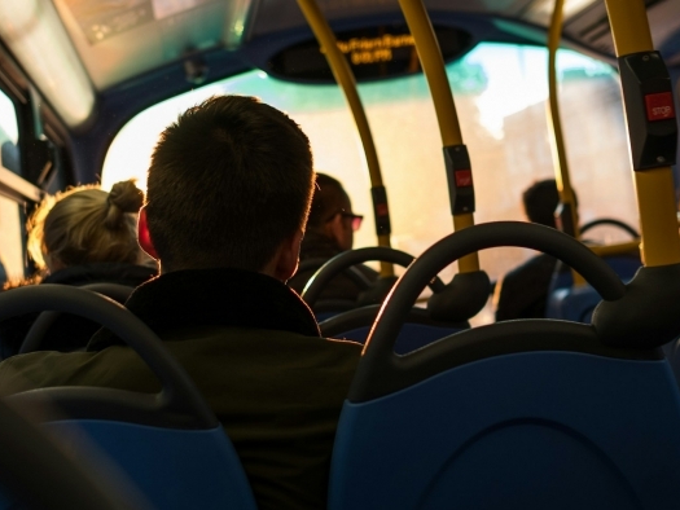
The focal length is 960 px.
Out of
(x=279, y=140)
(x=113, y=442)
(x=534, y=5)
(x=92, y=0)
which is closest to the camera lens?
(x=113, y=442)

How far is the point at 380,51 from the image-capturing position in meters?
5.59

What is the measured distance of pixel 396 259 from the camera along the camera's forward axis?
213cm

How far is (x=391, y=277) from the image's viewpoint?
261 cm

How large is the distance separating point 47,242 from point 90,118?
223cm

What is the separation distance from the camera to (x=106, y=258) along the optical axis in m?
2.35

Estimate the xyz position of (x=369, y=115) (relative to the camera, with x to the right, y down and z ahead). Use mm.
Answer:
(188, -877, 6039)

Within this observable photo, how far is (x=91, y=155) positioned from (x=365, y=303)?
2.31 metres

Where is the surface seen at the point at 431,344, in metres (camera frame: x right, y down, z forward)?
(0.10, 0.09, 1.00)

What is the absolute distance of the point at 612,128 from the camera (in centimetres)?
637

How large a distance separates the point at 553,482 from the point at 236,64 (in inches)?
172

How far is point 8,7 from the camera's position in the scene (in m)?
2.98

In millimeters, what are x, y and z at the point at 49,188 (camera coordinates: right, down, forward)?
(-1151, -265, 3804)

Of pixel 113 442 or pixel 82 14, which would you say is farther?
pixel 82 14

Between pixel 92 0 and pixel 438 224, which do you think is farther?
pixel 438 224

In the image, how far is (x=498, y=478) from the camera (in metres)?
1.02

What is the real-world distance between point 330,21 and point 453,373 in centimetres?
457

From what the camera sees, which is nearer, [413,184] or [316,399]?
[316,399]

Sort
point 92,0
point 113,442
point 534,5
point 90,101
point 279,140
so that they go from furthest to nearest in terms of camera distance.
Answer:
point 534,5 > point 90,101 > point 92,0 > point 279,140 > point 113,442

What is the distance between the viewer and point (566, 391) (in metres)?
1.03

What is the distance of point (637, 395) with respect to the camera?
1.05 m

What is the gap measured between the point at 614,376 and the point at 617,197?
5.50 meters

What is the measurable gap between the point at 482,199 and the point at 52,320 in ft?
15.1
